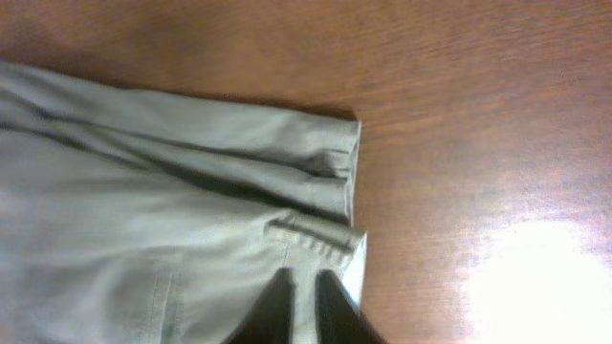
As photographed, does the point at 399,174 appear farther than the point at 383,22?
Yes

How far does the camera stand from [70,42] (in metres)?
0.203

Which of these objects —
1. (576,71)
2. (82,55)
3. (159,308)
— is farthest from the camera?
(159,308)

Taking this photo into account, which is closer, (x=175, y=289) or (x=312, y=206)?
(x=312, y=206)

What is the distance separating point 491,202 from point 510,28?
0.095 meters

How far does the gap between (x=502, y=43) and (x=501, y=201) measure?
8.7 centimetres

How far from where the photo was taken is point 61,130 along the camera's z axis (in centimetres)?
22.2

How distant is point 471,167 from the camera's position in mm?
178

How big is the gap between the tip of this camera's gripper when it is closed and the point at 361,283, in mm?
126

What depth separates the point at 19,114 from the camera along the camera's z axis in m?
0.225

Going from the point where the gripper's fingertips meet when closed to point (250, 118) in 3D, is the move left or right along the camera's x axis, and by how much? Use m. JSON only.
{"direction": "left", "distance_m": 0.033}

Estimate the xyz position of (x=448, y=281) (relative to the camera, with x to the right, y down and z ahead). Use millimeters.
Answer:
(94, 72, 200)

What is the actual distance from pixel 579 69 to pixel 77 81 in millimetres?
299

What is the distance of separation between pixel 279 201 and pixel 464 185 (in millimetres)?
112

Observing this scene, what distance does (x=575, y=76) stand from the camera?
15.7 cm

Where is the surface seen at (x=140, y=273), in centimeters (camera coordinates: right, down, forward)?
(-12.0, 7.6, 22.7)

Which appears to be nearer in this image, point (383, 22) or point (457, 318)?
point (383, 22)

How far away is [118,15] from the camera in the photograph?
7.56 inches

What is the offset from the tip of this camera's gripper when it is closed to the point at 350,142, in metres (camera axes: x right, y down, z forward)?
(0.028, -0.052, 0.090)

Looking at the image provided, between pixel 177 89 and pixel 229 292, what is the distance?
14.3 centimetres

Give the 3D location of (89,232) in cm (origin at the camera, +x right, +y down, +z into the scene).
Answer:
(-15.6, 4.5, 22.4)

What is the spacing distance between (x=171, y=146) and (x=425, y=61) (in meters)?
0.167

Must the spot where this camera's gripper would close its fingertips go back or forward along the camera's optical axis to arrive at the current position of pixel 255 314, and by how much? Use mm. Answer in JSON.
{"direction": "back", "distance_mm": 31}

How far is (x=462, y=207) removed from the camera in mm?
186

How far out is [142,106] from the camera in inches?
8.11

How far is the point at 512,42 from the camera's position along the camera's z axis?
0.518 feet

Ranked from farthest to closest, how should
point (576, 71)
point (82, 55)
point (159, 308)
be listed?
point (159, 308) > point (82, 55) > point (576, 71)
